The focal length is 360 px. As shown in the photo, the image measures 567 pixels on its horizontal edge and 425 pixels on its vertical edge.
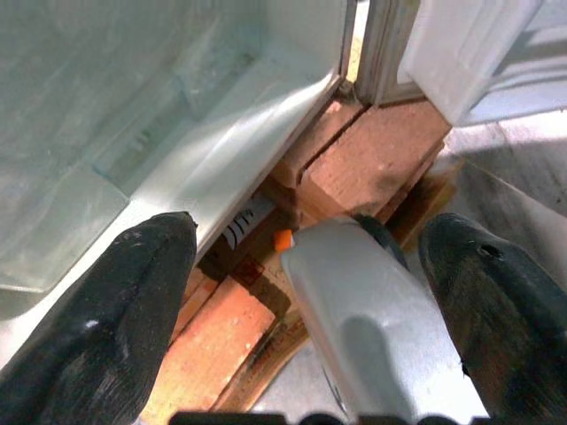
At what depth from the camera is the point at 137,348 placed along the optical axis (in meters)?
0.07

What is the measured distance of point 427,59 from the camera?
0.32 meters

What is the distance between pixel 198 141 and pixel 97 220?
0.389ft

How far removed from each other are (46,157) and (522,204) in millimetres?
658

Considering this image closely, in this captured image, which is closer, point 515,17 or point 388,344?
point 388,344

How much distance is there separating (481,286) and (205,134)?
0.32 metres

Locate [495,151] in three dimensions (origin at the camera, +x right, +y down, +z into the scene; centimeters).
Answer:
(36.7, -10.6, 62.9)

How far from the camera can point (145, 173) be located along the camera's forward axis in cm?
34.2

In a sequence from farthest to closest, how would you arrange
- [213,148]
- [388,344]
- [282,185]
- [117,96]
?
[282,185] > [213,148] > [117,96] > [388,344]

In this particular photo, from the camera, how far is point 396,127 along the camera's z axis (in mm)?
400

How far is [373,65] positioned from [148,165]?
240mm

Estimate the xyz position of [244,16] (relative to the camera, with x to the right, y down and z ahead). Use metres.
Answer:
(-0.041, -0.196, 0.359)

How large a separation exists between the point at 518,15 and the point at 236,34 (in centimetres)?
24.7

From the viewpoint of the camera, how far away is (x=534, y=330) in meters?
0.06

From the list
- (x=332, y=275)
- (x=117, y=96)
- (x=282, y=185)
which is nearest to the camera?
(x=332, y=275)

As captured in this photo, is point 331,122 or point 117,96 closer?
point 117,96

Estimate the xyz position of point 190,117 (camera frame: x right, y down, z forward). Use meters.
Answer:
(-0.096, -0.095, 0.359)

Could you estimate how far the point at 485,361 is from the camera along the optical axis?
74 millimetres

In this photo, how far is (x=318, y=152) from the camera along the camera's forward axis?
40.0cm

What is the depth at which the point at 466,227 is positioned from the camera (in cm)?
8.8

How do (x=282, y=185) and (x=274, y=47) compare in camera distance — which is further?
(x=282, y=185)

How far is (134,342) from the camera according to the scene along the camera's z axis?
0.07 m

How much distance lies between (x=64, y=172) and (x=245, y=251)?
1.004 ft
